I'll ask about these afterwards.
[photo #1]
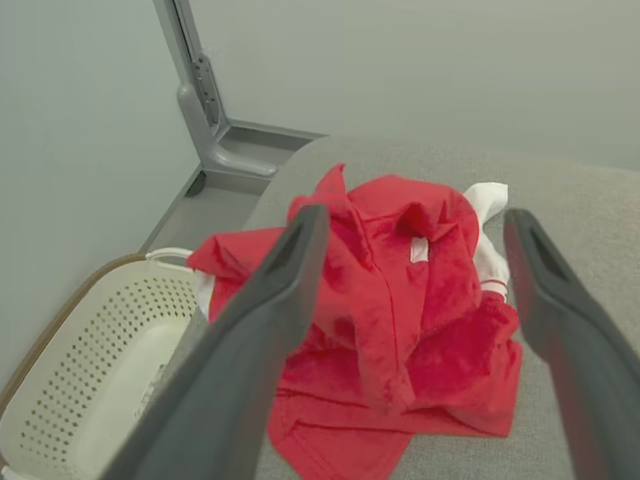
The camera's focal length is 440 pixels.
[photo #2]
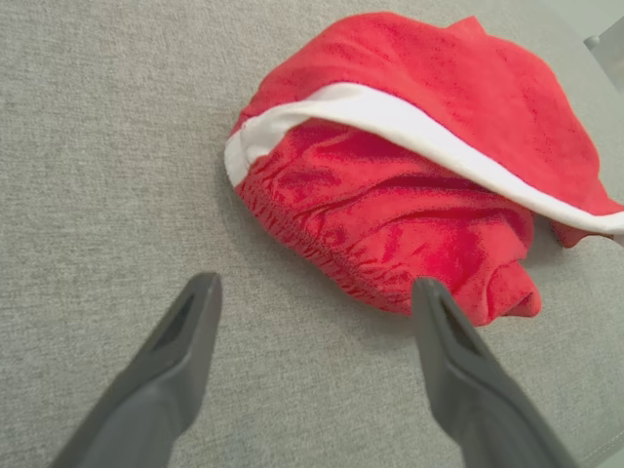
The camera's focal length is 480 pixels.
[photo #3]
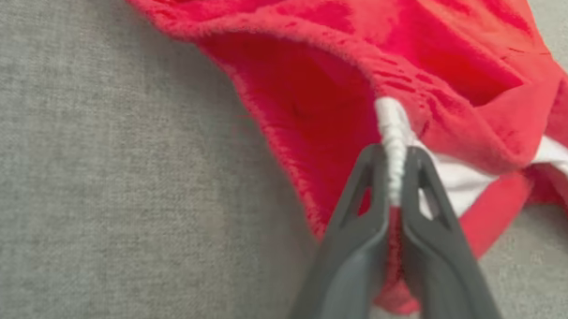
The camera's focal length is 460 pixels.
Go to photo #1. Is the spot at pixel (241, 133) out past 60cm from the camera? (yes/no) yes
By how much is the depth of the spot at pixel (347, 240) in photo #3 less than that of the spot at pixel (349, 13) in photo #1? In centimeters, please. 66.5cm
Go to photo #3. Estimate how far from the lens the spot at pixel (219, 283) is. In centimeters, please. 14.3cm
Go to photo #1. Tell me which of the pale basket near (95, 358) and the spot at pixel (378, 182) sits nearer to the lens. the spot at pixel (378, 182)
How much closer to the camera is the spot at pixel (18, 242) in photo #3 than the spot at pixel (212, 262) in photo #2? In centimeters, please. 5.3cm
